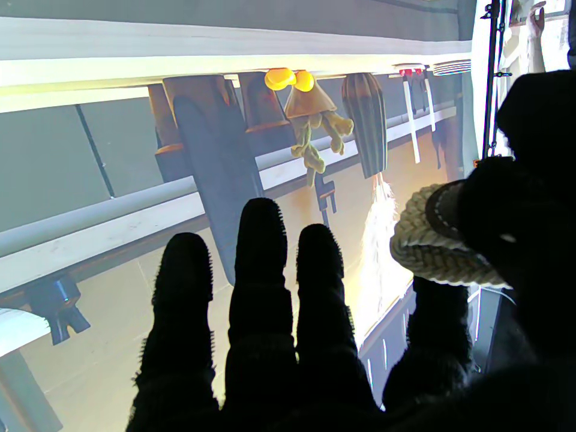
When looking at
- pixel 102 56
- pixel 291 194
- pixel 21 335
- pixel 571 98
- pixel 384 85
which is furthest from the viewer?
pixel 384 85

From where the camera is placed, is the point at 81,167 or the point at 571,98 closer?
the point at 571,98

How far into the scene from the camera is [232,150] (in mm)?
408

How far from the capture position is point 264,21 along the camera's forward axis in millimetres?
439

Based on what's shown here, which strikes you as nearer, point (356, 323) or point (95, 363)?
point (95, 363)

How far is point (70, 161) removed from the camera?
0.30m

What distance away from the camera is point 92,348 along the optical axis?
32.0 cm

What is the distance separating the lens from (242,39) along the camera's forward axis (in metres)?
0.41

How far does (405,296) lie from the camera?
0.75 m

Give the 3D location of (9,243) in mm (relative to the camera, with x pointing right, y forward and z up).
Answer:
(-219, 277, -22)

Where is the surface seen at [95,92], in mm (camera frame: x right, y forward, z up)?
(-173, 311, 112)

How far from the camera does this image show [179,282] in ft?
0.34

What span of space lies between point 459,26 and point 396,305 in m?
0.81

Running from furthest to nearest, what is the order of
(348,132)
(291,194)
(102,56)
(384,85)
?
1. (384,85)
2. (348,132)
3. (291,194)
4. (102,56)

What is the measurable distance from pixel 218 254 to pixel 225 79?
0.686 feet

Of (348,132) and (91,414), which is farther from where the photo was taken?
(348,132)

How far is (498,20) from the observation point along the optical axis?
0.92 meters

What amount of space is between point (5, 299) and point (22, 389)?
0.254 feet

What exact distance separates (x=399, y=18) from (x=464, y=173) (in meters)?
0.52

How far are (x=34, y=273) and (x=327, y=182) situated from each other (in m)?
0.38

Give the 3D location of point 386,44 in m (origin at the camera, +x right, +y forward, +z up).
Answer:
(0.197, 0.637, 0.342)

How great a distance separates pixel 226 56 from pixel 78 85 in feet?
0.54

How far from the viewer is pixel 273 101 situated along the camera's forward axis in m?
0.45
